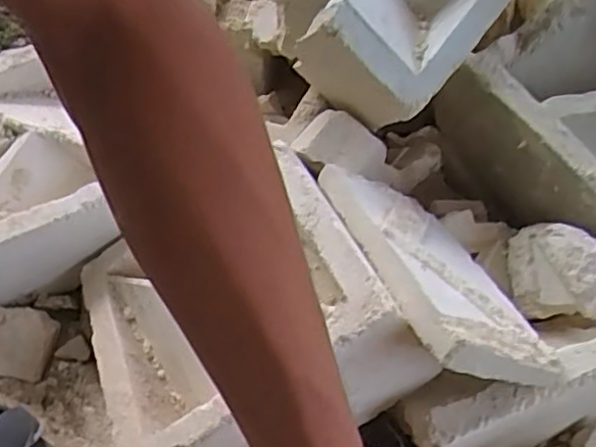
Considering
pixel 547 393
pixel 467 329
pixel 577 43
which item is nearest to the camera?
pixel 467 329

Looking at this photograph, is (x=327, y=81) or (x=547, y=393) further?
(x=327, y=81)

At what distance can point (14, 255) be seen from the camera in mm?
488

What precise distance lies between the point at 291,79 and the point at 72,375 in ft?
1.179

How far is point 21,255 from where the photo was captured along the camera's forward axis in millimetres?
491

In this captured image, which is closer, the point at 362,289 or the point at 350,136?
the point at 362,289

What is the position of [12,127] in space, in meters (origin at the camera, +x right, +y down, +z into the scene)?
(-0.241, -0.082, 0.534)

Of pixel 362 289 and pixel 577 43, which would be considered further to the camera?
pixel 577 43

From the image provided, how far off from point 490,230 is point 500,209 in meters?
0.055

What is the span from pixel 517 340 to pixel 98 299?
0.301m

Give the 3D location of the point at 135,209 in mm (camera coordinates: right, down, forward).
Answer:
(-62, -5, 245)

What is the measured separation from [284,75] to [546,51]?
9.64 inches

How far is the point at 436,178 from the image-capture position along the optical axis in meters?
0.597

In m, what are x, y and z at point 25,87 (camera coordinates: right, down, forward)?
(-0.252, -0.126, 0.583)

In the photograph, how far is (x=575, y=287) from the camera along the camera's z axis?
1.512 ft

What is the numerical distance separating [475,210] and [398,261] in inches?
6.52

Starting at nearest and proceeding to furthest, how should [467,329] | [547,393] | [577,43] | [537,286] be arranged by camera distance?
[467,329]
[547,393]
[537,286]
[577,43]

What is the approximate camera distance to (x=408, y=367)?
41.7 cm

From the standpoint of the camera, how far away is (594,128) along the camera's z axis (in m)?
0.494

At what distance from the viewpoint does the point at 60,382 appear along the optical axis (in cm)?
49.8

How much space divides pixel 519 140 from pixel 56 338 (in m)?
0.396

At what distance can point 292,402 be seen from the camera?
0.246 metres

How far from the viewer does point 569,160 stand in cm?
48.4
